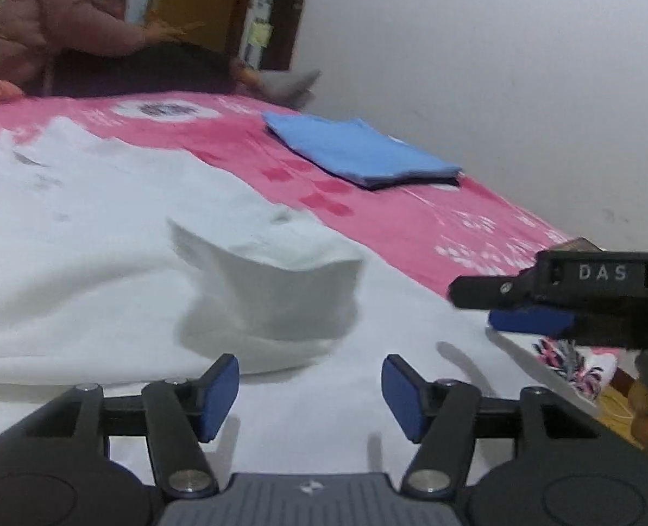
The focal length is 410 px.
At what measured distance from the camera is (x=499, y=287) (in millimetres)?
202

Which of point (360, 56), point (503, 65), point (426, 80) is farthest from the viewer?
point (360, 56)

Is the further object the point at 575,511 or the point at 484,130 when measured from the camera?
the point at 484,130

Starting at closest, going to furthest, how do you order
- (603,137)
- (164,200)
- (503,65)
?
(164,200)
(603,137)
(503,65)

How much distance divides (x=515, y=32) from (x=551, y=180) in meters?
0.544

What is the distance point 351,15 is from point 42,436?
2022 mm

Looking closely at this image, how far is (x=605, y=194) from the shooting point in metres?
1.066

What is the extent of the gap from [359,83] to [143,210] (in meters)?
1.661

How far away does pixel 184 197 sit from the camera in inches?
13.05

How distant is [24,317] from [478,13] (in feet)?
5.298

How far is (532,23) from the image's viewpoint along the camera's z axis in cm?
109.5

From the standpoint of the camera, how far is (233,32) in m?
2.381

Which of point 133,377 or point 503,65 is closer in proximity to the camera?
point 133,377

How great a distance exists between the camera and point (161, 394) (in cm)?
9.0

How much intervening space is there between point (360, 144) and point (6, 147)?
1.671 ft

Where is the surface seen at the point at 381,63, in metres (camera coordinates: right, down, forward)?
(0.258, -0.873, 1.616)

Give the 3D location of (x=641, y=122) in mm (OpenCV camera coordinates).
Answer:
(993, -438, 918)

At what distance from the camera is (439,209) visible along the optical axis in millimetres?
470

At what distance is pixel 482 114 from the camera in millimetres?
1338

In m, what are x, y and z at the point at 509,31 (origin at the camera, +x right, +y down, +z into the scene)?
(0.671, -0.828, 1.167)

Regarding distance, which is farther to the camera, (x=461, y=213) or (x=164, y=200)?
(x=461, y=213)

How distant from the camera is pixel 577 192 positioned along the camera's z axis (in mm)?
1139

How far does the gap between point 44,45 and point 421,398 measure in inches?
41.23
